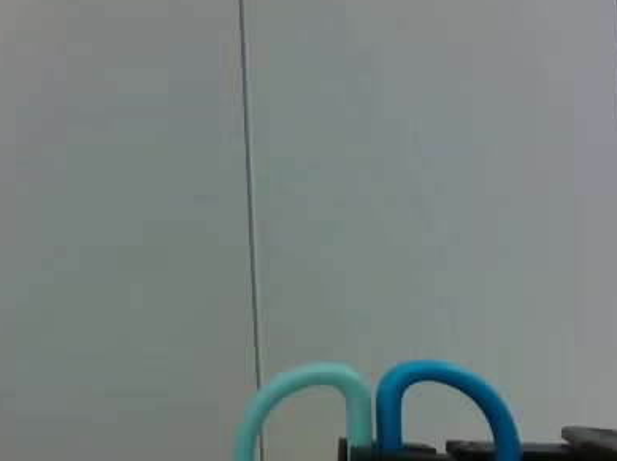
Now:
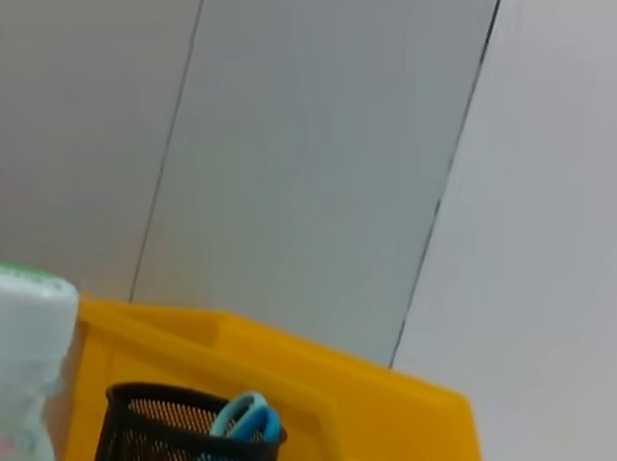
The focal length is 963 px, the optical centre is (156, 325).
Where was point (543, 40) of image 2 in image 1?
out of view
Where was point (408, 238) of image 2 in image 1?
[614, 384]
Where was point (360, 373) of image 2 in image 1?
out of view
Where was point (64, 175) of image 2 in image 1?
[137, 459]
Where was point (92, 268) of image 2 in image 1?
out of view
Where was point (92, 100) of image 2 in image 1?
[148, 366]
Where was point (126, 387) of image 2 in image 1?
out of view
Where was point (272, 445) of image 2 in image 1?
out of view
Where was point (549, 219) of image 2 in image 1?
out of view
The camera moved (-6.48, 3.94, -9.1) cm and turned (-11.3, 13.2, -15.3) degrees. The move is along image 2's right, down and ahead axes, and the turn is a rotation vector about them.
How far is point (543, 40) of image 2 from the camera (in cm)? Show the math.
Match in image 1: out of view, so can't triangulate
Estimated depth ~ 84.5 cm
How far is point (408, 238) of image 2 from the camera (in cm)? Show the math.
Match in image 1: (614, 384)
Lens distortion: too large to triangulate
Estimated depth ~ 87.1 cm
